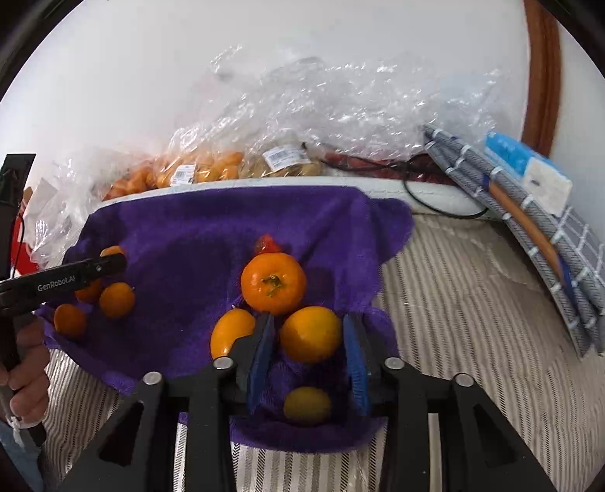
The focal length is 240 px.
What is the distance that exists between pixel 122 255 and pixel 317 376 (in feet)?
0.669

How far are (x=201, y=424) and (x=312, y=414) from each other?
6.6 cm

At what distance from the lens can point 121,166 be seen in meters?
0.310

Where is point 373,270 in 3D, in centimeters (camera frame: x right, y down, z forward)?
(4.5, 1.5, 14.5)

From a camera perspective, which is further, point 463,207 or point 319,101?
point 319,101

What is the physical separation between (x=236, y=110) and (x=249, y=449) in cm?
41.3

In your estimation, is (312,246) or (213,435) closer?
(213,435)

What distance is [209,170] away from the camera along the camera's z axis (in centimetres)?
30.2

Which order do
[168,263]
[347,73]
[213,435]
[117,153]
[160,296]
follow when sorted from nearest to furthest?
1. [213,435]
2. [160,296]
3. [168,263]
4. [347,73]
5. [117,153]

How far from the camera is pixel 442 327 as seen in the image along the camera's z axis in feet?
0.477

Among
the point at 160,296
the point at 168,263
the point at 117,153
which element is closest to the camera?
the point at 160,296

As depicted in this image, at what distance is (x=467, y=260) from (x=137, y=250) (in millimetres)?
355

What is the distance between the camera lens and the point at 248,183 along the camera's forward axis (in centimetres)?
24.8

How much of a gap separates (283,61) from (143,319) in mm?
388

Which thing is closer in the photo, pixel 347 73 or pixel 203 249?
pixel 203 249

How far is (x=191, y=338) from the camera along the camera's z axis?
0.501ft

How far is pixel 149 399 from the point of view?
5.1 cm

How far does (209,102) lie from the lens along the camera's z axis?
327mm

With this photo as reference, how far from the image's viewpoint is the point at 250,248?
8.31 inches

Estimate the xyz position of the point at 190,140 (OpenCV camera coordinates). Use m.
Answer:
(-0.190, -0.179, 0.344)

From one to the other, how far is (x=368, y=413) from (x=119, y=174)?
1.490 ft

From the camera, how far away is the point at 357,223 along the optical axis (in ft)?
0.607

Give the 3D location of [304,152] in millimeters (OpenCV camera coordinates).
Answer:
(3, -125, 304)
